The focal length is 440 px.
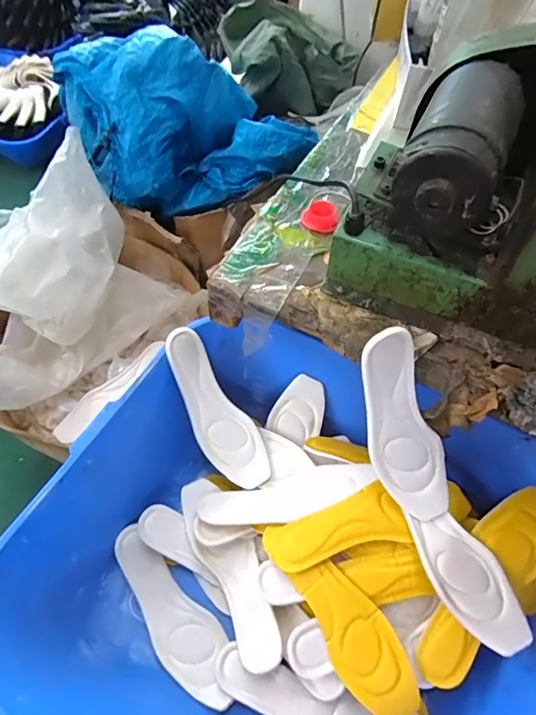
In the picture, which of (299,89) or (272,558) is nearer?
(272,558)

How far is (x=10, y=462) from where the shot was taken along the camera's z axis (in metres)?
1.120

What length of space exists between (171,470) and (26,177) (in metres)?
1.793

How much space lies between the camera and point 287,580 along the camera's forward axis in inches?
21.08

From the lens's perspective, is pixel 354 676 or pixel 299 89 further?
pixel 299 89

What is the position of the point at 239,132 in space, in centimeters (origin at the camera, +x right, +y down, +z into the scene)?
(-5.7, -44.5, 87.7)

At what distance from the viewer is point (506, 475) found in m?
0.556

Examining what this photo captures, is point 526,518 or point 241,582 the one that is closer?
point 526,518

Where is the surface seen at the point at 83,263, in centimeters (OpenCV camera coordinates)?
(-30.6, -15.5, 73.5)

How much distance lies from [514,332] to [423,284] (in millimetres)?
103

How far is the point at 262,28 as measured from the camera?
107.0cm

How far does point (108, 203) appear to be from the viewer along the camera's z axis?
0.821 m

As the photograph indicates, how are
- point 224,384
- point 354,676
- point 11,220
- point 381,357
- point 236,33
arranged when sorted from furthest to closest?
point 236,33 → point 11,220 → point 224,384 → point 354,676 → point 381,357

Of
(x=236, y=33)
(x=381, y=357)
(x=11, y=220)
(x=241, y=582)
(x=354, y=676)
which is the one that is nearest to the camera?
(x=381, y=357)

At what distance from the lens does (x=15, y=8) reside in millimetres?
1927

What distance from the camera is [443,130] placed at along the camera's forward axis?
0.362 meters

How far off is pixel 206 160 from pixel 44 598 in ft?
2.582

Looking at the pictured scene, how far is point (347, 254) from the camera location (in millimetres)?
485

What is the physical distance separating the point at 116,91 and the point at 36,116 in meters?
1.124

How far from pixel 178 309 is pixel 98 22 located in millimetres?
1222

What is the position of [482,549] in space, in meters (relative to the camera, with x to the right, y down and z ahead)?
(0.242, 0.216, 0.500)

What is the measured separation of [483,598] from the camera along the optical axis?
0.476 m

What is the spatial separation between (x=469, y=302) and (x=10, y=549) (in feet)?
1.821
